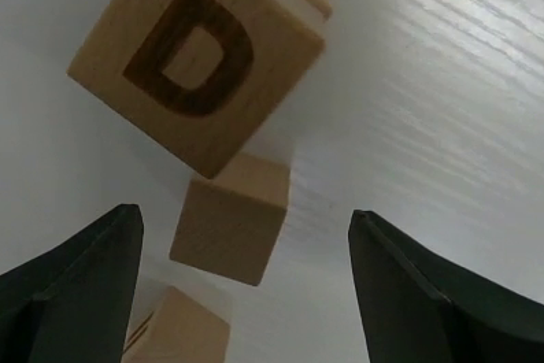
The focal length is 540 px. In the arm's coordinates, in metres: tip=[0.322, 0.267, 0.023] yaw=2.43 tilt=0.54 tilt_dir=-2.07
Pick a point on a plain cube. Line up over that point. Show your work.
Plain cube: at (230, 218)
Spot straight below the gripper: (245, 205)
Offset right in the picture ≈ -0.004 m
Offset up in the picture ≈ -0.005 m
Picture right, in the arm's axes = (cos(yaw), sin(yaw)) = (cos(2.43), sin(2.43)) = (-0.757, 0.653)
Picture up, in the arm's axes = (-sin(yaw), cos(yaw)) = (-0.653, -0.757)
Move = offset right · picture right + offset up · picture up = -0.004 · (-0.757, 0.653) + (-0.005) · (-0.653, -0.757) = (0.006, 0.001) m
Goal = tip + move = (0.322, 0.267) + (0.006, 0.001) = (0.328, 0.268) m
Distance to move = √(0.006² + 0.001²) = 0.006 m
Lined up already (within 0.02 m)? 0.006 < 0.02, so yes
